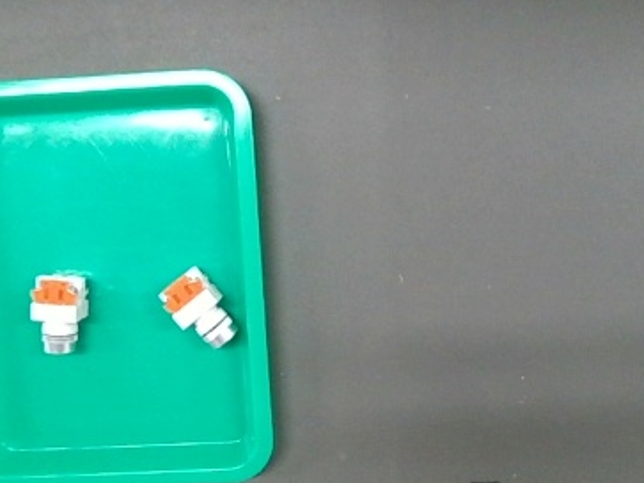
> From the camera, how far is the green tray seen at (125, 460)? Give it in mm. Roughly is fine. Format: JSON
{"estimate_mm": 571}
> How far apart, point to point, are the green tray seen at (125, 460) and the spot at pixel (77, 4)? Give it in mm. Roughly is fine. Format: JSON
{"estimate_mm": 376}
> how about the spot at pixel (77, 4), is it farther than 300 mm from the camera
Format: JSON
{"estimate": true}
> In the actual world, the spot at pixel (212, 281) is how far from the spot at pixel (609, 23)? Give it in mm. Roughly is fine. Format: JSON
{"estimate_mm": 378}
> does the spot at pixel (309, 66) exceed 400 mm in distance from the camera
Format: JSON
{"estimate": true}
